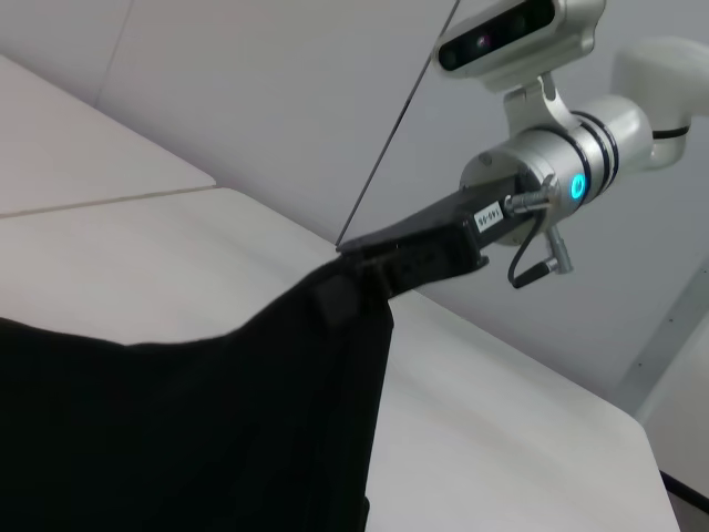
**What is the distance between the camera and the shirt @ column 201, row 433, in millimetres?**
340 mm

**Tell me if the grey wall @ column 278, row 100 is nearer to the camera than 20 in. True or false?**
False

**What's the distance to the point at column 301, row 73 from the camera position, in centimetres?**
82.7 cm

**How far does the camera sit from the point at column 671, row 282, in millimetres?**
774 mm

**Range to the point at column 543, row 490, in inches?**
20.1 in

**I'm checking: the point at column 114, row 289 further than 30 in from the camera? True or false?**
False

